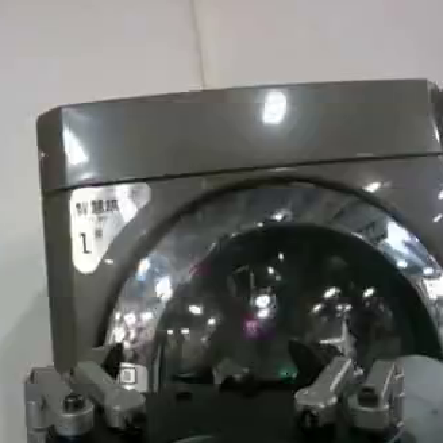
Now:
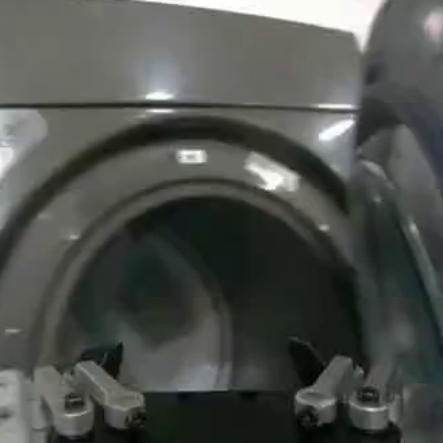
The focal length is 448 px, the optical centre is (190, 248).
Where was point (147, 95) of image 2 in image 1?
[228, 163]
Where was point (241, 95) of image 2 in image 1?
[308, 152]
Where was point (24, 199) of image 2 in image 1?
[138, 243]
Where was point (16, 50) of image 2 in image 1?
[133, 140]
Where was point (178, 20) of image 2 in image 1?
[255, 98]
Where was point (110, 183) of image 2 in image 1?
[198, 232]
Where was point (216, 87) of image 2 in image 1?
[286, 148]
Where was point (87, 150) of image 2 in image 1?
[181, 209]
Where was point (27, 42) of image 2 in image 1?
[140, 133]
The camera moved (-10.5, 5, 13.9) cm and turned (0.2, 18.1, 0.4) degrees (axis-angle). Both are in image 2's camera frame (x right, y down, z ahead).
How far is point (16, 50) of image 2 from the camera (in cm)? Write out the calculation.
Same point in image 1: (133, 140)
Lens distortion: small
With the camera's turn undone = (133, 140) rotated by (-0.2, -18.1, -0.4) degrees = (-23, 132)
Parallax in y = 132 - 50 = 82 px
Pixels from centre = 132 - 248 = -116 px
Depth = (focal length * move down - pixels from centre * move ahead) / parallax = (448 * 5 - (-116) * 13.9) / 82 = (2240 - (-1612.4)) / 82 = 3852.4 / 82 = 47.0 cm
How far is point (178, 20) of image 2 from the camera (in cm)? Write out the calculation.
Same point in image 1: (255, 98)
Lens distortion: small
With the camera's turn undone = (255, 98) rotated by (-0.2, -18.1, -0.4) degrees = (111, 99)
Parallax in y = 99 - 20 = 79 px
Pixels from centre = 99 - 248 = -149 px
Depth = (focal length * move down - pixels from centre * move ahead) / parallax = (448 * 5 - (-149) * 13.9) / 79 = (2240 - (-2071.1)) / 79 = 4311.1 / 79 = 54.6 cm
